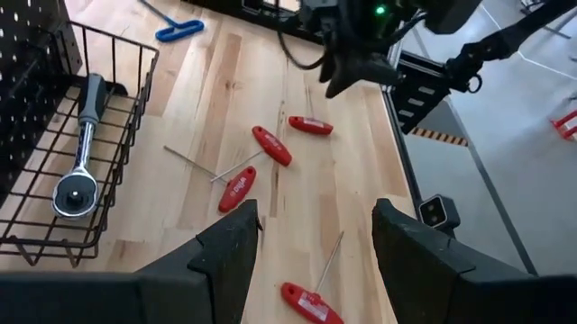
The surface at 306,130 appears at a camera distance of 0.488 m.
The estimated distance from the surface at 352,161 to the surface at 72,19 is 0.508 m.
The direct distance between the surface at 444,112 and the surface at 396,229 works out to 2.576 m.
